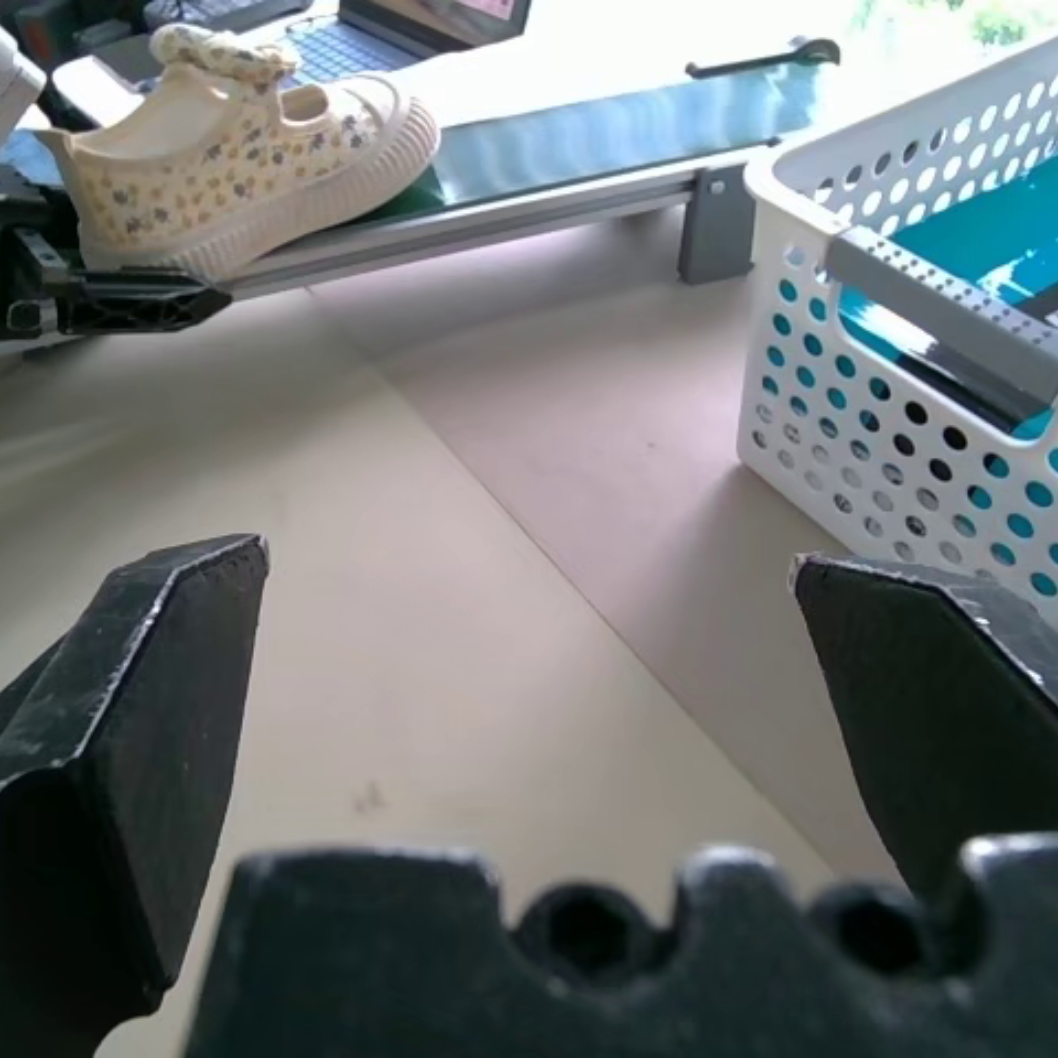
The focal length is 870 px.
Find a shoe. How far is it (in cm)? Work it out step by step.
Position in the image: (239, 135)
Edge pixels: (77, 209), (366, 73)
Span in the image = √((366 − 77)² + (209 − 73)²) = 319 px
Physical span ≈ 14.3 cm
Depth = focal length × physical span ÷ span in the image = 870 × 14.3 ÷ 319 = 39.0 cm
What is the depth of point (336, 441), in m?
0.411
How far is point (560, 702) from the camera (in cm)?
31.1
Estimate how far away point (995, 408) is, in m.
0.257
